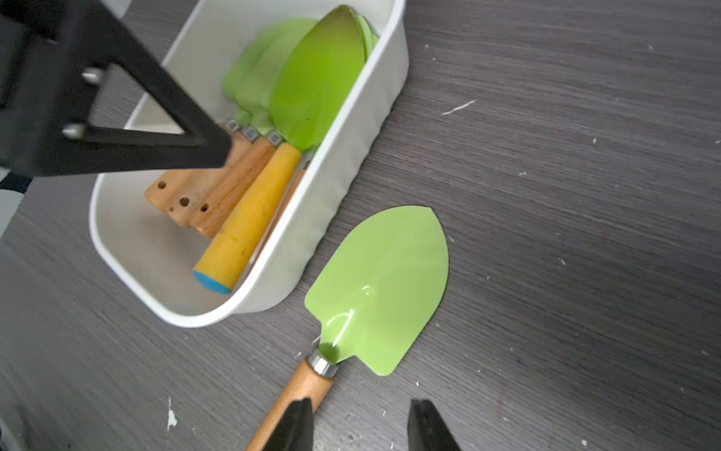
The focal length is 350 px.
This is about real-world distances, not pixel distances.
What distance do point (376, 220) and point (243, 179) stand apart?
101 millimetres

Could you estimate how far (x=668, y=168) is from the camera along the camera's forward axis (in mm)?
181

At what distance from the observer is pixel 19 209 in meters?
0.397

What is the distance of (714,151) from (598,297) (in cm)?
9.3

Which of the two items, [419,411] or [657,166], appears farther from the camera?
[657,166]

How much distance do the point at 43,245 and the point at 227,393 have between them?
0.918ft

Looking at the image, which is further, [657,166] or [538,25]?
[538,25]

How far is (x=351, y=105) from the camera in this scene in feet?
0.610

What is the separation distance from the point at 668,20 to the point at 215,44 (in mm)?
306

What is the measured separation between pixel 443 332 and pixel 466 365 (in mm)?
21

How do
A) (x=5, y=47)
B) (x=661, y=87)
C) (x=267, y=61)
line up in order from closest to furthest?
(x=5, y=47), (x=661, y=87), (x=267, y=61)

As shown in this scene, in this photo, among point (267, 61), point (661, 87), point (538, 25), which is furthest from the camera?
point (267, 61)

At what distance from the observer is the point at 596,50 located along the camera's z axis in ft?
0.687

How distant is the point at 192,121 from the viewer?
0.163 m

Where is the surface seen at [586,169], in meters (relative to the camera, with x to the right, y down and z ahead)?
(0.130, -0.030, 0.196)

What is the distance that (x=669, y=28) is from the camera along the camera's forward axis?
0.647 feet

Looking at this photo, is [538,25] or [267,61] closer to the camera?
[538,25]

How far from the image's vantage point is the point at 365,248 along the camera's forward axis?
226 millimetres

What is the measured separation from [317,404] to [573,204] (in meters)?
0.182

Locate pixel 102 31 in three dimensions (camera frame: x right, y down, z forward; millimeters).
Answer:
(-94, -66, 127)

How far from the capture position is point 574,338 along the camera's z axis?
179 millimetres

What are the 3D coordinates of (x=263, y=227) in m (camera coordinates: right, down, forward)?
(-0.061, 0.001, 0.218)

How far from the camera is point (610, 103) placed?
20.0 centimetres
